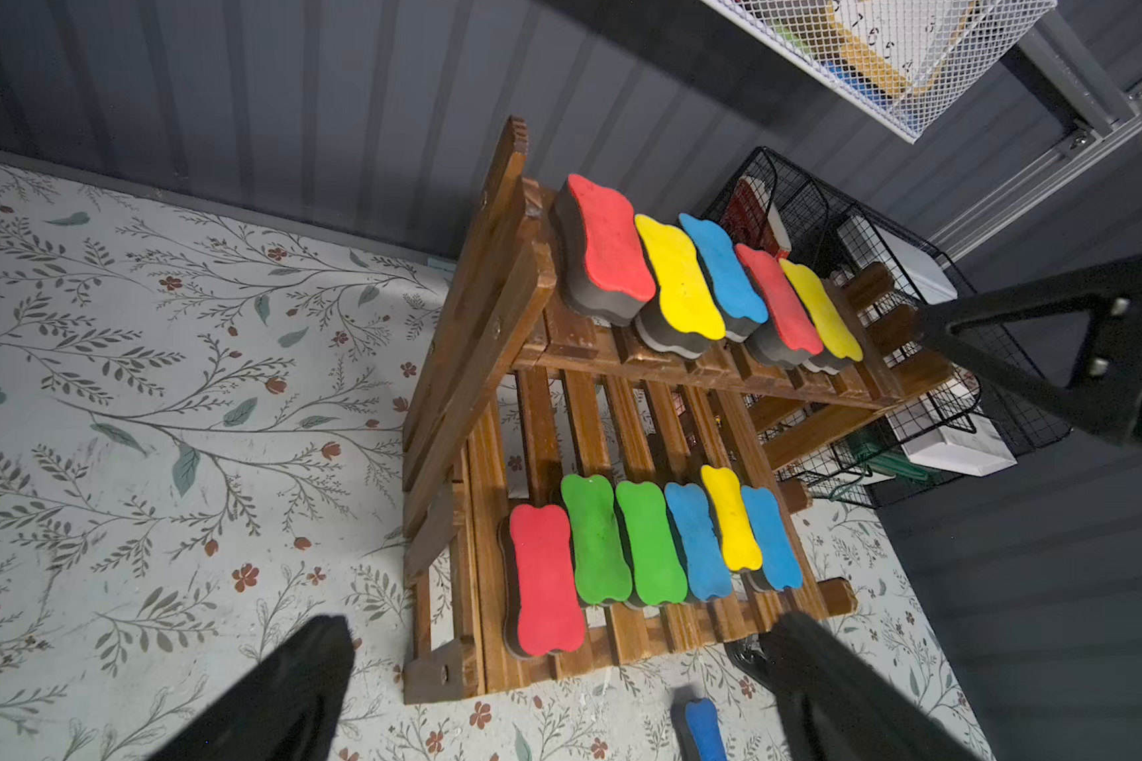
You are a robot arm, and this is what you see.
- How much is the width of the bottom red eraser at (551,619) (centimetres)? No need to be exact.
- 3 cm
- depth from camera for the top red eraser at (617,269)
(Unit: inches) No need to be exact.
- 7 in
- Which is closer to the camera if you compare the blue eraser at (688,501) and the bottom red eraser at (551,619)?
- The bottom red eraser
